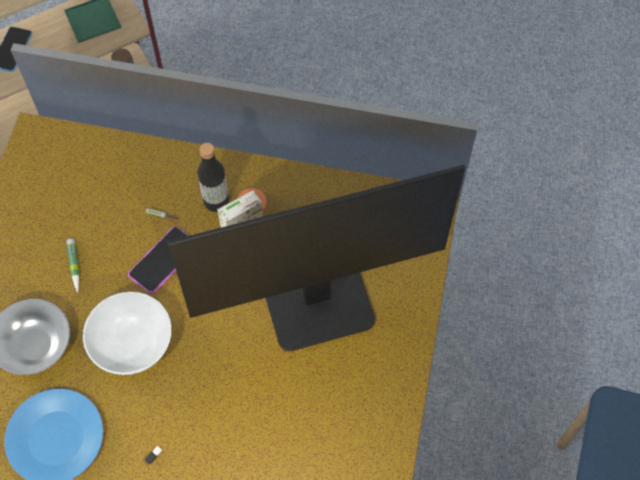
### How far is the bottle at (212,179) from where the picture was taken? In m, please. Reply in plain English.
The distance between the lens and the bottle at (212,179) is 2.27 m.

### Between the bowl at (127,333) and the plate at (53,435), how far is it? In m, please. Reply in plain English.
The distance separating the plate at (53,435) and the bowl at (127,333) is roughly 0.27 m.

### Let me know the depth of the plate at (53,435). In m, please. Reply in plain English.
The plate at (53,435) lies at roughly 2.16 m from the camera.

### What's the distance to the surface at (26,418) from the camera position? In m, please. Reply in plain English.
Along the camera's viewing axis, the surface at (26,418) is 2.17 m out.

